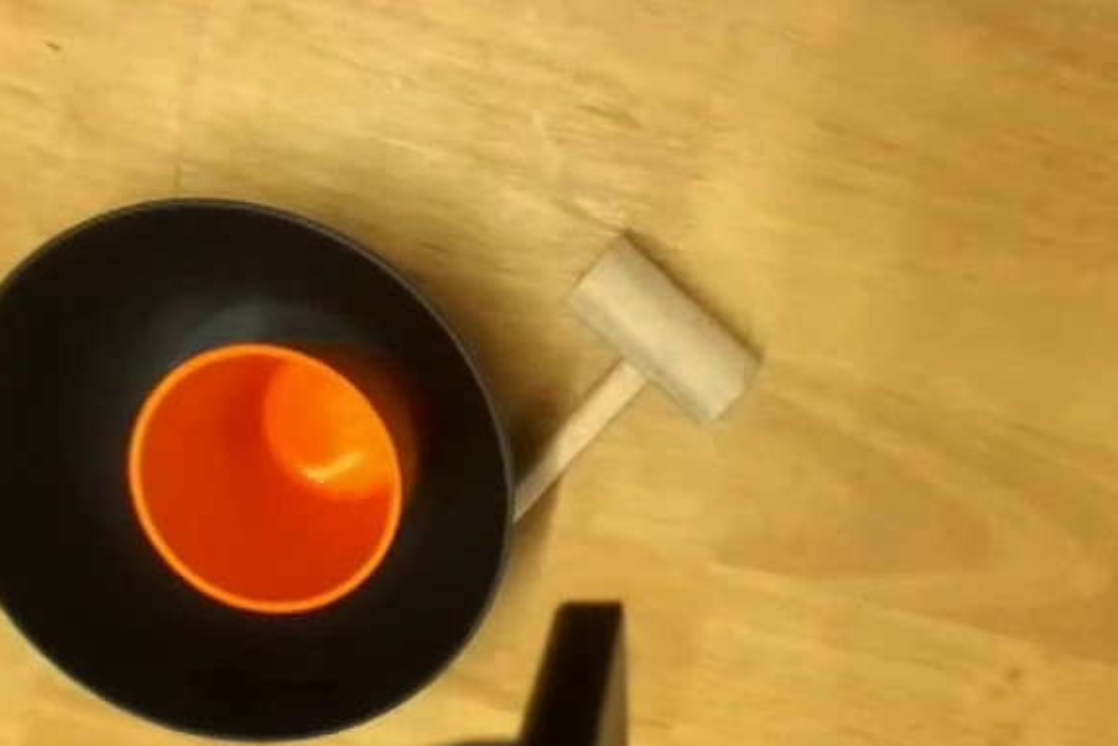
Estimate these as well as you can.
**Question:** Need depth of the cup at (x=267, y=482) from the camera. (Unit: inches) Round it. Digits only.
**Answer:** 19

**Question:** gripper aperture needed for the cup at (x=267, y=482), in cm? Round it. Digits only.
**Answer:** 9

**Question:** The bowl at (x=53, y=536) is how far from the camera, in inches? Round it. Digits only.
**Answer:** 19

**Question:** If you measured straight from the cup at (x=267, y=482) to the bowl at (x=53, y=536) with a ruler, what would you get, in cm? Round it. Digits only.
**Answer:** 7

